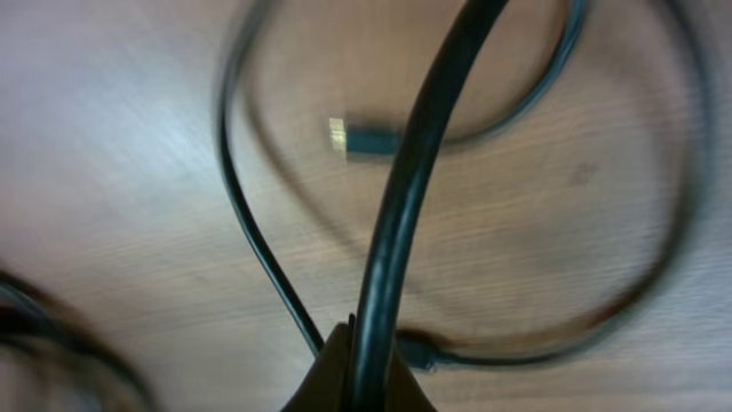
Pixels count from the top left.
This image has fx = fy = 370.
Check: the surface at (555, 362) nearer than 300 mm to camera?

Yes

Check: the surface at (391, 361) nearer than 100 mm to camera?

Yes

Check: the surface at (269, 81) nearer than 70 mm to camera?

No

Check: the surface at (16, 229) nearer than 300 mm to camera?

Yes

Check: the surface at (53, 127) nearer than 80 mm to camera?

No

Check: the surface at (475, 204) nearer than 82 mm to camera?

No

